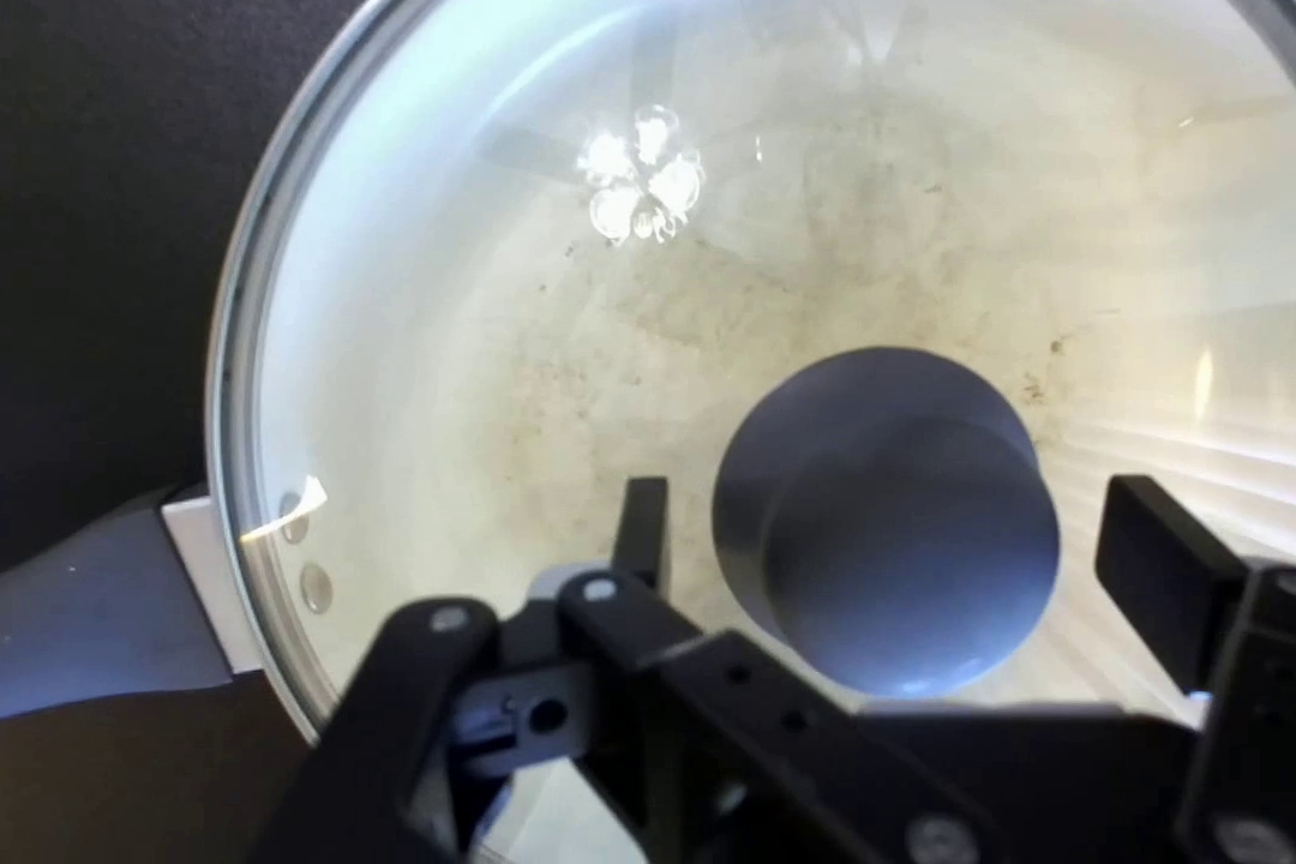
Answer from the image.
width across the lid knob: 2.6 inches
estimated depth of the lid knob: 6.0 inches
